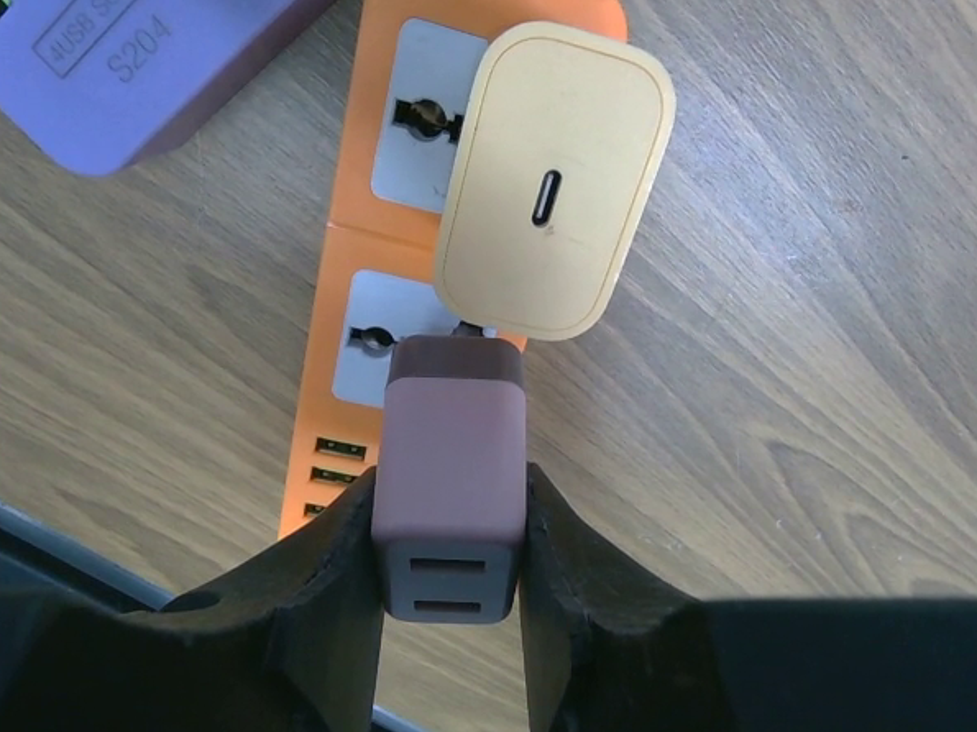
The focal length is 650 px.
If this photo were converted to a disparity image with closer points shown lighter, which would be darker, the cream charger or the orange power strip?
The orange power strip.
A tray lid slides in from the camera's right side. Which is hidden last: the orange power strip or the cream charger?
The orange power strip.
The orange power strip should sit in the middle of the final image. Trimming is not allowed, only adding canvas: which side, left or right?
Left.
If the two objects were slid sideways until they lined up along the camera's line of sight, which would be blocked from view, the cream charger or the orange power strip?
The orange power strip.
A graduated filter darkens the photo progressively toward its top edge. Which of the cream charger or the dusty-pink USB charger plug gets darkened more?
The cream charger.
